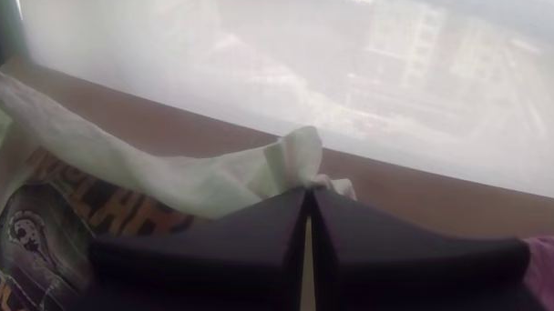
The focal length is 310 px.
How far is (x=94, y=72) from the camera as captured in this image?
0.83 meters

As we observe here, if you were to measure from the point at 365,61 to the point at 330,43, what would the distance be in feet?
0.23

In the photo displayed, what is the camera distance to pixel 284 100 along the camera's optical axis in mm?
630

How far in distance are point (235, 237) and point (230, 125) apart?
368 millimetres

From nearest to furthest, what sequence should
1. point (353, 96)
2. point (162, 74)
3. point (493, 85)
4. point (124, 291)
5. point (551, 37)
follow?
point (124, 291) → point (551, 37) → point (493, 85) → point (353, 96) → point (162, 74)

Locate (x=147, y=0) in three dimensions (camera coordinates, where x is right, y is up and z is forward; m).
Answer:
(-0.294, 0.325, 0.580)

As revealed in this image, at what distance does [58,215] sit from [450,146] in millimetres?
658

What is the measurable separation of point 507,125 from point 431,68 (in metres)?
0.19

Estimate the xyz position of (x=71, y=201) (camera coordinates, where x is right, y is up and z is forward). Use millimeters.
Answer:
(-252, -65, 322)

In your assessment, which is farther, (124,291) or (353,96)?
(353,96)

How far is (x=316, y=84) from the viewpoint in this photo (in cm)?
57.4

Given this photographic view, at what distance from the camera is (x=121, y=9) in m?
0.62

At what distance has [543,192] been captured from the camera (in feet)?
1.74

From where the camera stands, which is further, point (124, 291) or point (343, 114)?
point (343, 114)

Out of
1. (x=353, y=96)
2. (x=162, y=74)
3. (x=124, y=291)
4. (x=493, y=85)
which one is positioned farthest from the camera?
(x=162, y=74)

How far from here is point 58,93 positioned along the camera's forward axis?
1.532 feet

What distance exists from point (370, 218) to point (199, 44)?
0.63 metres

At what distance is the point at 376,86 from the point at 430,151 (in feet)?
0.60

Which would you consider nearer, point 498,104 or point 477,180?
point 498,104

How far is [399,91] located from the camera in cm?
51.7

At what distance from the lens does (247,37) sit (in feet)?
1.83

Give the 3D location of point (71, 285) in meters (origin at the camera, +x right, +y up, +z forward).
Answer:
(-0.204, -0.136, 0.241)

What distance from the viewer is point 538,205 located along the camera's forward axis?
12.06 inches
